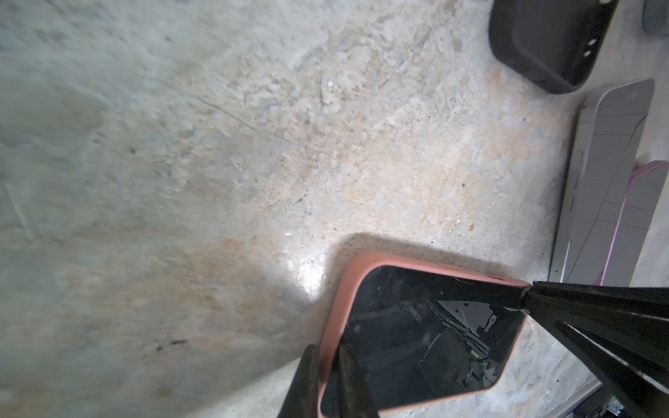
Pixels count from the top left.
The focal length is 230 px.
I'm trying to figure out if point [574, 147] or point [103, 285] is closer to the camera. Which?
point [103, 285]

I'm trying to figure out if point [390, 79] or point [101, 292] is closer to the camera. Which?
point [101, 292]

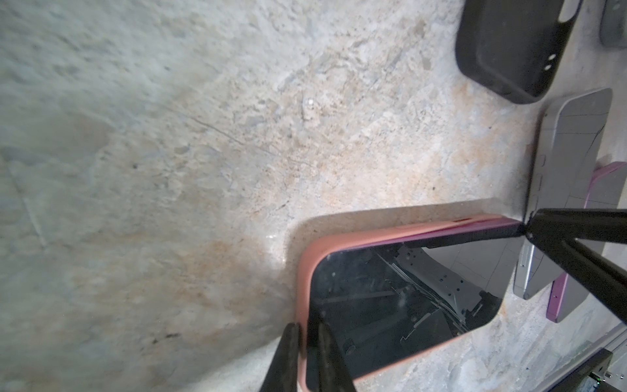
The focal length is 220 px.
I'm trying to figure out if point [247, 52] or point [461, 155] is closer to the camera. Which?
point [247, 52]

I'm trying to figure out if point [179, 230] or point [491, 293] is closer to the camera. Which?
point [179, 230]

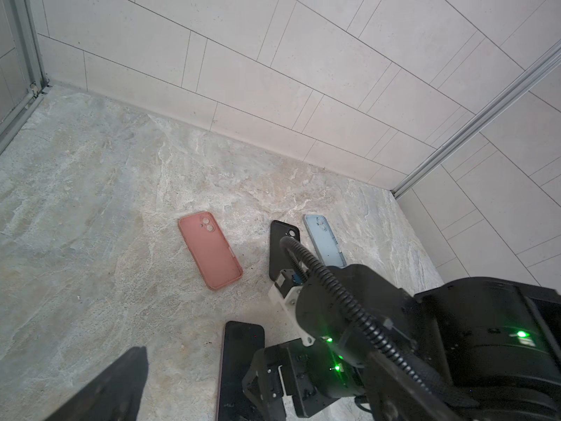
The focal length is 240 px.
I'm trying to figure out if point [480, 64] or point [116, 246] is closer to the camera. Which?
point [116, 246]

I'm trying to figure out if point [81, 170] or point [192, 322] is closer to the camera. Which?
point [192, 322]

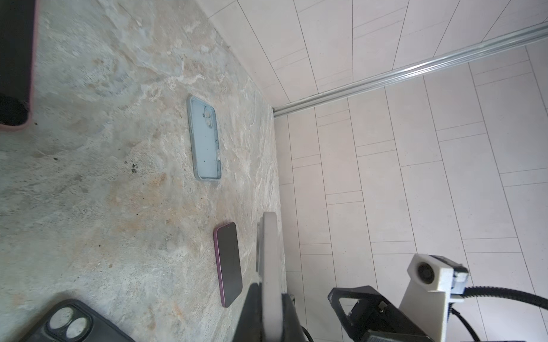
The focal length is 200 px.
I'm trying to figure out if point [235, 4] or point [351, 45] is closer to the camera. Which?
point [235, 4]

I'm trying to figure out if point [83, 73] or point [482, 120] is closer to the camera. Which?
point [83, 73]

